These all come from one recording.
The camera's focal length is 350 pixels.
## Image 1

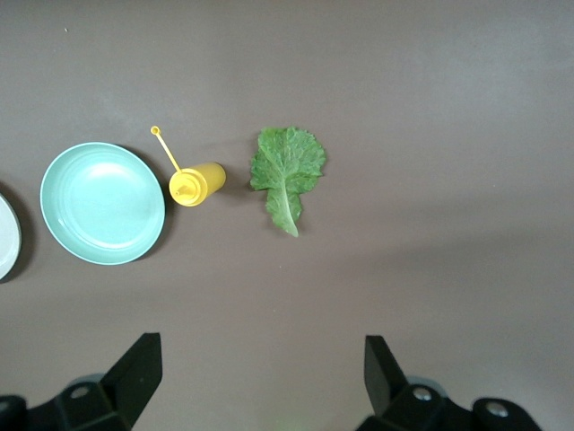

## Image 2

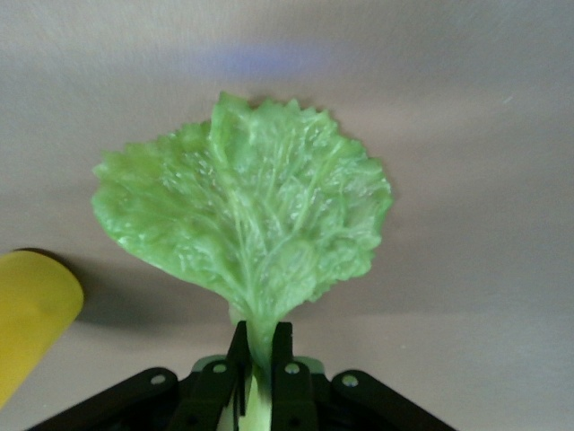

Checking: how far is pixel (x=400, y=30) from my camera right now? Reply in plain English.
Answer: It's roughly 4.6 inches from the lens.
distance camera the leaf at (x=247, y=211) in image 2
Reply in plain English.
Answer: About 5.4 inches.
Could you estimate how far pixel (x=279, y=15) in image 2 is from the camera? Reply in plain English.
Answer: I'd estimate 4.6 inches.
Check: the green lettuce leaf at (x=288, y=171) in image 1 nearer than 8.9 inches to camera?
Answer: no
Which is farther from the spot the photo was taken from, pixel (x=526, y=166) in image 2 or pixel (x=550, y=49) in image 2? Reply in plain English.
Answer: It's pixel (x=526, y=166) in image 2.
